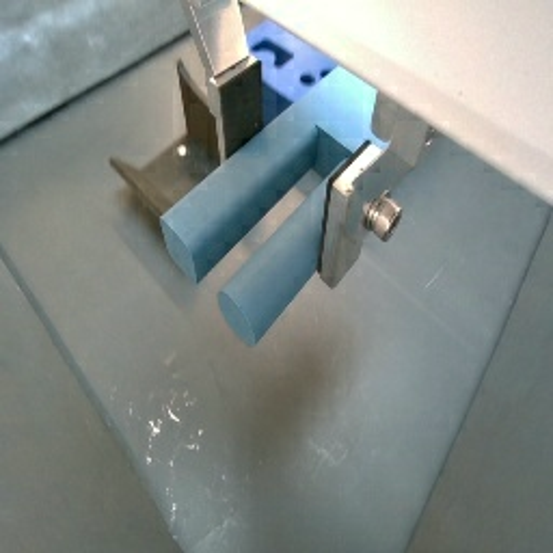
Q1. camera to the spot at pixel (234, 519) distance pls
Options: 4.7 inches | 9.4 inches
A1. 9.4 inches

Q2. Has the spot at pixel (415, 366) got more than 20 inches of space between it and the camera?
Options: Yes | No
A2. No

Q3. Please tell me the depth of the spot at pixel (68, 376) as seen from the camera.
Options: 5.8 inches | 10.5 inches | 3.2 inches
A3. 10.5 inches

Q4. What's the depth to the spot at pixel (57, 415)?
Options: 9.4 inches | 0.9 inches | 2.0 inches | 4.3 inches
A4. 9.4 inches

